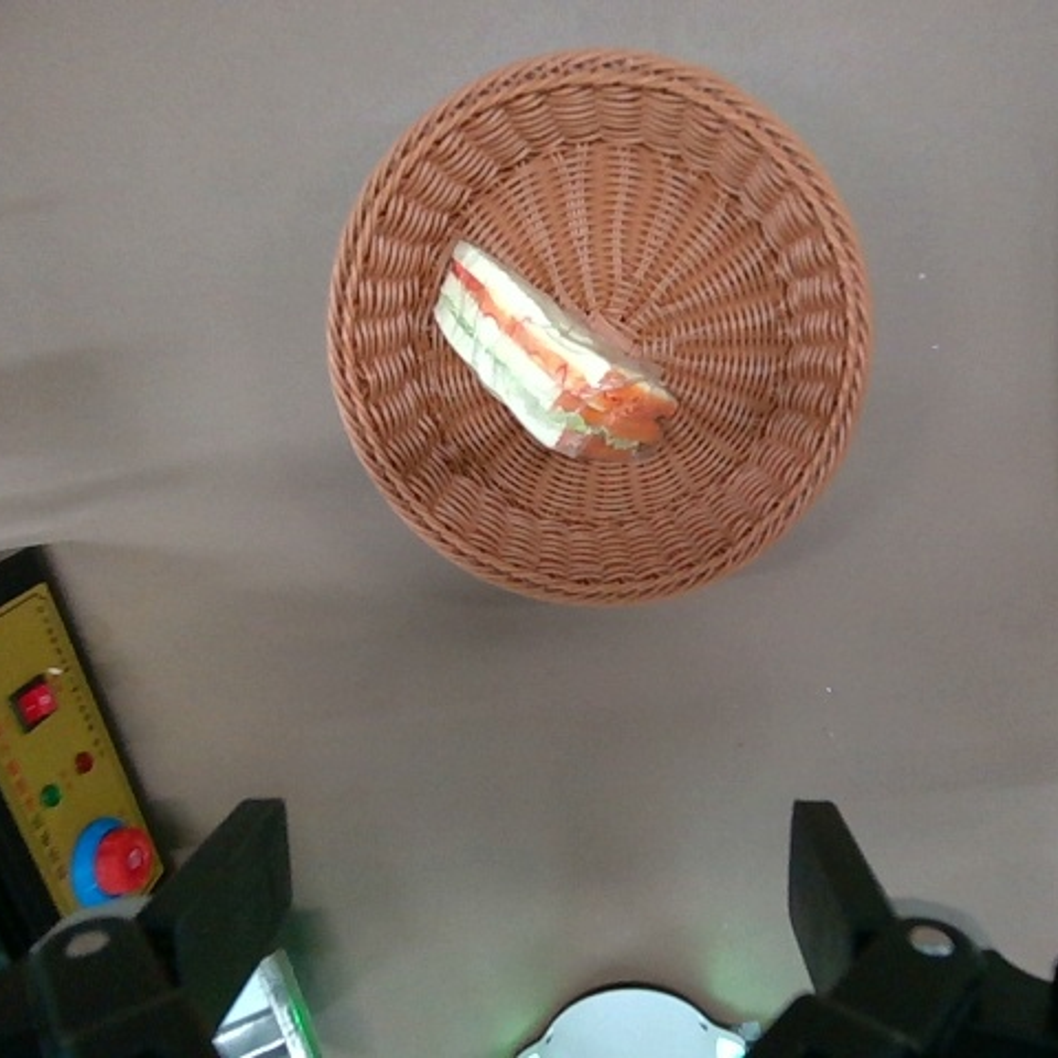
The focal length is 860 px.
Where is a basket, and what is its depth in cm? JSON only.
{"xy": [616, 175], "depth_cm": 47.6}
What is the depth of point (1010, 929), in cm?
65.7
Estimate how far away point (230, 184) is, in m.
0.48
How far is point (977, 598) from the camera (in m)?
0.57
